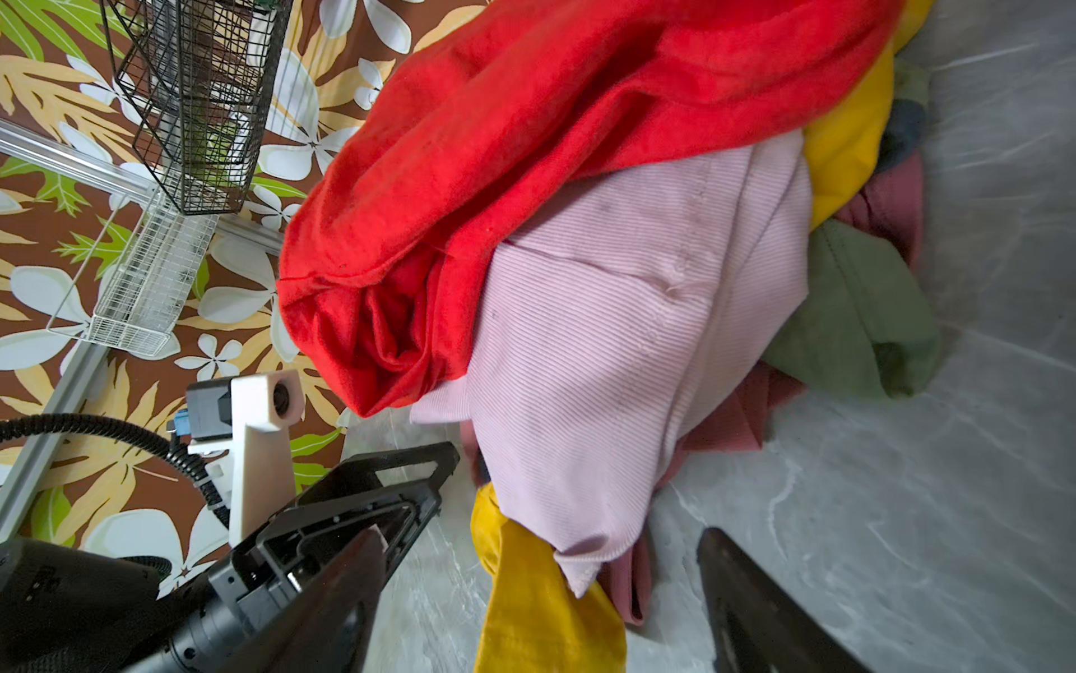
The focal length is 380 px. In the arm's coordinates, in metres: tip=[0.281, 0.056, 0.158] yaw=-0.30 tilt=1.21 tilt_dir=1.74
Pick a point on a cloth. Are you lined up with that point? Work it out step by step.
Cloth: pixel (547, 629)
Where the gripper would land if lowered straight down: (773, 555)
Offset right in the image: about -0.065 m
Offset up in the image: about -0.025 m
Image right, in the arm's axes = (cos(yaw), sin(yaw)) = (cos(-0.30), sin(-0.30)) = (0.955, -0.296)
Image up, in the arm's axes = (-sin(yaw), cos(yaw)) = (0.296, 0.955)
Move = offset right * image right + offset up * image up = -0.065 * (0.955, -0.296) + (-0.025) * (0.296, 0.955) = (-0.069, -0.005) m
Target = tip + move = (0.281, 0.056) + (-0.069, -0.005) = (0.212, 0.051) m
Distance to move = sqrt((-0.069)^2 + (-0.005)^2) = 0.069 m
Lined up (within 0.02 m)? 0.069 >= 0.02, so no
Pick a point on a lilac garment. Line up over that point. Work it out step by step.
Lilac garment: pixel (644, 286)
Where the gripper would land if lowered straight down: (773, 555)
Offset right in the image: about 0.024 m, ignoring height (the point only appears left of the landing spot because of the viewpoint)
Offset up in the image: about 0.079 m
Image right, in the arm's axes = (cos(yaw), sin(yaw)) = (cos(-0.30), sin(-0.30)) = (0.955, -0.296)
Image up, in the arm's axes = (-sin(yaw), cos(yaw)) = (0.296, 0.955)
Move = offset right * image right + offset up * image up = 0.024 * (0.955, -0.296) + 0.079 * (0.296, 0.955) = (0.046, 0.068) m
Target = tip + move = (0.281, 0.056) + (0.046, 0.068) = (0.327, 0.124) m
Distance to move = sqrt(0.046^2 + 0.068^2) = 0.082 m
Lined up already (within 0.02 m)? 0.082 >= 0.02, so no
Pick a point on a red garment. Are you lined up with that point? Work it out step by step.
Red garment: pixel (565, 90)
Where the gripper would land if lowered straight down: (773, 555)
Offset right in the image: about 0.045 m, ignoring height (the point only appears left of the landing spot because of the viewpoint)
Offset up in the image: about 0.100 m
Image right, in the arm's axes = (cos(yaw), sin(yaw)) = (cos(-0.30), sin(-0.30)) = (0.955, -0.296)
Image up, in the arm's axes = (-sin(yaw), cos(yaw)) = (0.296, 0.955)
Move = offset right * image right + offset up * image up = 0.045 * (0.955, -0.296) + 0.100 * (0.296, 0.955) = (0.073, 0.082) m
Target = tip + move = (0.281, 0.056) + (0.073, 0.082) = (0.354, 0.138) m
Distance to move = sqrt(0.073^2 + 0.082^2) = 0.110 m
Lined up (within 0.02 m)? 0.110 >= 0.02, so no
